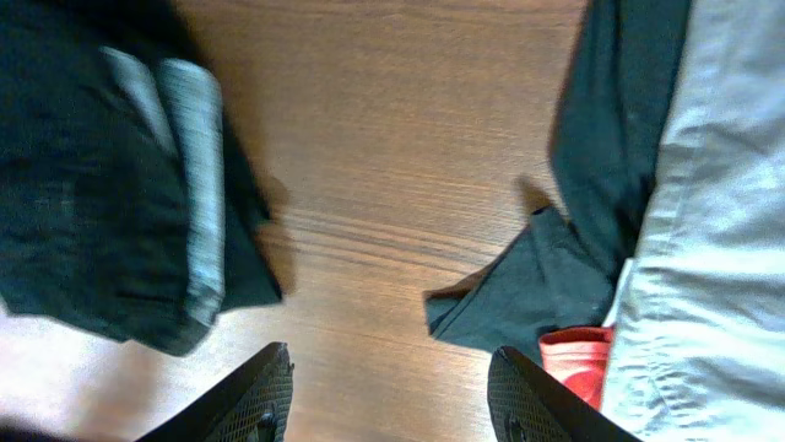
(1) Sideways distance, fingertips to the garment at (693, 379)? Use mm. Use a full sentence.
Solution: Lining my fingers up with the garment at (693, 379) takes a sideways move of 197 millimetres right.
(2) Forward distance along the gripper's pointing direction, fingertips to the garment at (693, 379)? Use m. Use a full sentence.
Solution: Along where the gripper points, the separation between its tips and the garment at (693, 379) is 0.119 metres.
